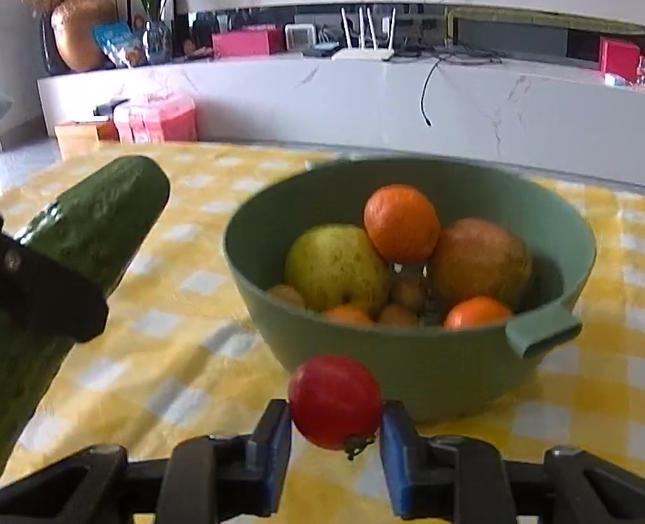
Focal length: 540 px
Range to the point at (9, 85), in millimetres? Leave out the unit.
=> 2337
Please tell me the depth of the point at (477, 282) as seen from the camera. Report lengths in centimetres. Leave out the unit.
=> 29.0
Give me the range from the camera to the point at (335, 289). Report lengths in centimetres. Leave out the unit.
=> 29.4
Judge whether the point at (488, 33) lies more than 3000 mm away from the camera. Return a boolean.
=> False
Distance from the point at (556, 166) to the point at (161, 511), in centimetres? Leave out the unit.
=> 171.8
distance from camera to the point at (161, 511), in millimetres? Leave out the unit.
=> 69
